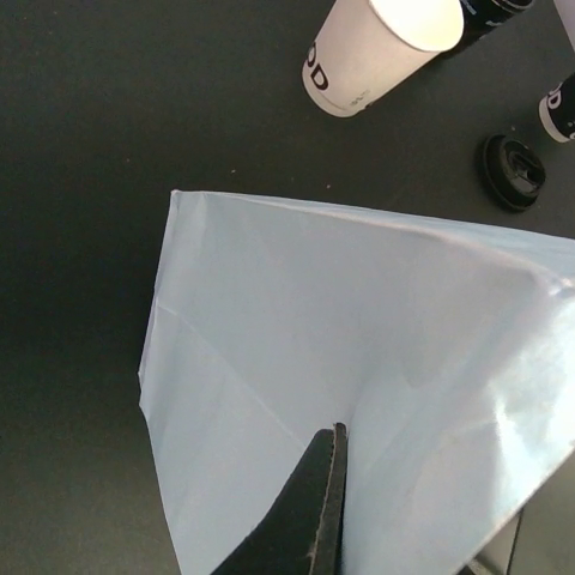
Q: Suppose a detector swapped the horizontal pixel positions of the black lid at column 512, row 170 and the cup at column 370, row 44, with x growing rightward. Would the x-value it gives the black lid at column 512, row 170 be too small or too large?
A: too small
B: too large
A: A
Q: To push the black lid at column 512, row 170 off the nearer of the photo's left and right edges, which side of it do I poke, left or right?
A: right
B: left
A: B
